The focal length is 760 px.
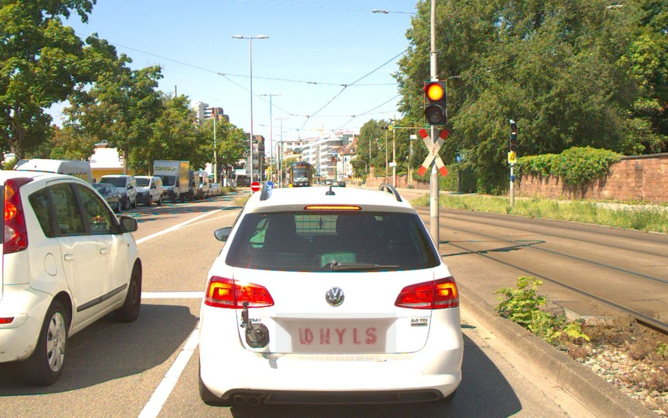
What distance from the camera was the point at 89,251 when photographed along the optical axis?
6.47 m

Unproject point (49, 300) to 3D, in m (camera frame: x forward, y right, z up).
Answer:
(5.44, -2.03, -0.62)

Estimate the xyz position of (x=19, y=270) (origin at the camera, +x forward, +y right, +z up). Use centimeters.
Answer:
(527, -218, -41)

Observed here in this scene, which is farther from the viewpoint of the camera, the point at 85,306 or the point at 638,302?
the point at 638,302

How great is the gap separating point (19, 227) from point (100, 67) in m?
28.8

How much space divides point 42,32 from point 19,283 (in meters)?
30.1

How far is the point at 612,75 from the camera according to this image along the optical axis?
57.9m

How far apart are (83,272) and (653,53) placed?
77.5 m

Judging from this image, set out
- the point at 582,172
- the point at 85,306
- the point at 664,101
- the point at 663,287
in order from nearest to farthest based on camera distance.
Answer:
the point at 85,306, the point at 663,287, the point at 582,172, the point at 664,101

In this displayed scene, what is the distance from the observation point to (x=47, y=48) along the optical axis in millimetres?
31123

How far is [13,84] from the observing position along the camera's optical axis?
3182 cm

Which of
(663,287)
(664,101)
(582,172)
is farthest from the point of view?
(664,101)

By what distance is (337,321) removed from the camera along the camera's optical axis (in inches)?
171

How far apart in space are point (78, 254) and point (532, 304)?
4.43m

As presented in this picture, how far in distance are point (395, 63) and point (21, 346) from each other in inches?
2201

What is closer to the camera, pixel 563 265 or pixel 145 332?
pixel 145 332

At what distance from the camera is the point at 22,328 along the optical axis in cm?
522

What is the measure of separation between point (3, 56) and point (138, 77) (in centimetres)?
2206

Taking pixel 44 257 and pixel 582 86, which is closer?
pixel 44 257

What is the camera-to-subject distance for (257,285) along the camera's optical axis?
489cm

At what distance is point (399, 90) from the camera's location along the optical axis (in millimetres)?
60957

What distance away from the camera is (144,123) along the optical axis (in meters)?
52.9

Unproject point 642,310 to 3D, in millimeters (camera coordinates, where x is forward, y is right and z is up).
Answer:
(8120, 3228, -1003)
